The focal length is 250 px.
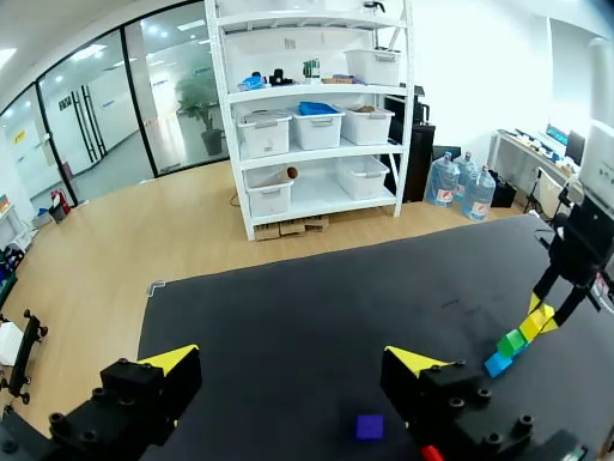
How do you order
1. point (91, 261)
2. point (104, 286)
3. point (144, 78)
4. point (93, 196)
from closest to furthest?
point (104, 286) → point (91, 261) → point (144, 78) → point (93, 196)

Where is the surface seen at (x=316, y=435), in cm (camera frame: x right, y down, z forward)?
(1.6, 24.3, 22.9)

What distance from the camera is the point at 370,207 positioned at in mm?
1966

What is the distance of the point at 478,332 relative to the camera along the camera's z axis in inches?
12.93

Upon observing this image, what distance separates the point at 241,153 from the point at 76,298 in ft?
5.363

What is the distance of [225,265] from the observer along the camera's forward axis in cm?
152.2

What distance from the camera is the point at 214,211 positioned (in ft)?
6.704

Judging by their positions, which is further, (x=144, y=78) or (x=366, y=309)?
(x=144, y=78)

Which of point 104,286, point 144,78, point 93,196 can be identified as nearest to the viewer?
point 104,286

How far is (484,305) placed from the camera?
369mm

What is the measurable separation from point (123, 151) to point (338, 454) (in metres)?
3.541

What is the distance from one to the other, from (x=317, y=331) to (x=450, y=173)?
1.984m

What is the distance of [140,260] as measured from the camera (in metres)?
1.574

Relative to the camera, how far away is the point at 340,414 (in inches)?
9.87

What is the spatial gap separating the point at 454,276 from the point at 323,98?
1.636m

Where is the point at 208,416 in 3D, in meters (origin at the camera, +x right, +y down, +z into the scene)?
(-0.125, 0.237, 0.241)

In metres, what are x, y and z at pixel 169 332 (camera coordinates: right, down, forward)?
(-0.226, 0.164, 0.345)

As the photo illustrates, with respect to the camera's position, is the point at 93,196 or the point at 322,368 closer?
the point at 322,368

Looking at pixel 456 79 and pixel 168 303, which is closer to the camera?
pixel 168 303

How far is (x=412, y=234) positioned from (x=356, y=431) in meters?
1.657

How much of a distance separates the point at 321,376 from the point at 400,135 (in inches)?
66.45

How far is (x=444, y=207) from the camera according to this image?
6.545 feet

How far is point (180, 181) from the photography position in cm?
262.3
